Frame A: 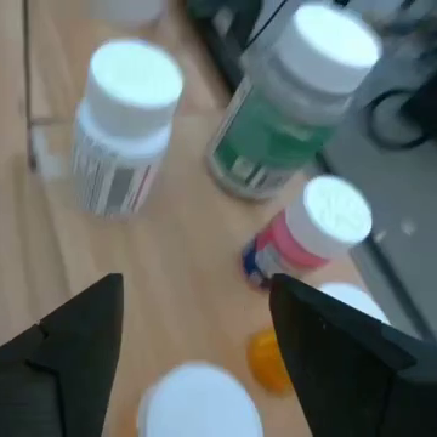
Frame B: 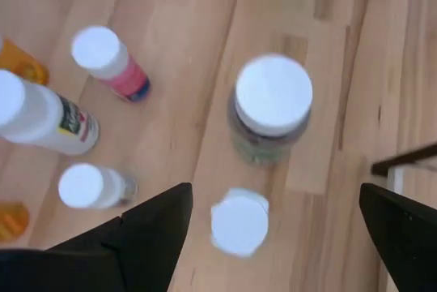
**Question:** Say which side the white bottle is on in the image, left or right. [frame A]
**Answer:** Left.

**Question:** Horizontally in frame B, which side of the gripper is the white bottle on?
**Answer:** Left.

